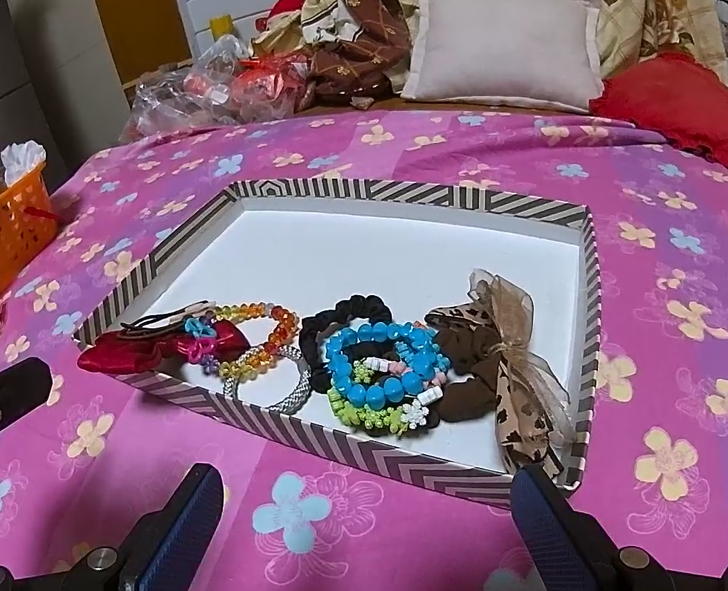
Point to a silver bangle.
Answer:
[281,396]

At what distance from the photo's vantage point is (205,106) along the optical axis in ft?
2.981

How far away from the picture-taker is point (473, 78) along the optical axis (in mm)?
754

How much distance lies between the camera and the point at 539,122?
0.515 m

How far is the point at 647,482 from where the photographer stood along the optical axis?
162 millimetres

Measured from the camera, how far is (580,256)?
11.58 inches

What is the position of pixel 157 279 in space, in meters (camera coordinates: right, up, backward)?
(-0.175, 0.018, -0.334)

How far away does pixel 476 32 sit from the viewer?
29.74 inches

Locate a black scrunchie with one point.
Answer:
(338, 314)

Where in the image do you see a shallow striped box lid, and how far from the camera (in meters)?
[412,193], 0.348 meters

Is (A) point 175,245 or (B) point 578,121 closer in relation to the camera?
(A) point 175,245

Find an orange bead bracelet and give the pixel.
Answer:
(266, 351)

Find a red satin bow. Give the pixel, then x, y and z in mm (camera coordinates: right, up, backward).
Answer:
[129, 352], at (-135, -29, -217)

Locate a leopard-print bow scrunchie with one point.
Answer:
[516, 379]

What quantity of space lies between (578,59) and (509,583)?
91.0 cm

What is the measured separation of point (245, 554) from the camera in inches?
6.62

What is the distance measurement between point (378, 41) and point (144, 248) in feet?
2.307

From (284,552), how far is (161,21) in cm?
145.5

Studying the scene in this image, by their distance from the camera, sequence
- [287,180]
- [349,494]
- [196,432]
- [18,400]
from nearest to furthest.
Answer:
[18,400]
[349,494]
[196,432]
[287,180]

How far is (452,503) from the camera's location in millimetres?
176

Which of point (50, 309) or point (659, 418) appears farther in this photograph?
point (50, 309)

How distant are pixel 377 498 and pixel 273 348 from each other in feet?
0.372

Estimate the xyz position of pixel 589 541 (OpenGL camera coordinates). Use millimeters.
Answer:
(43, -45, -63)
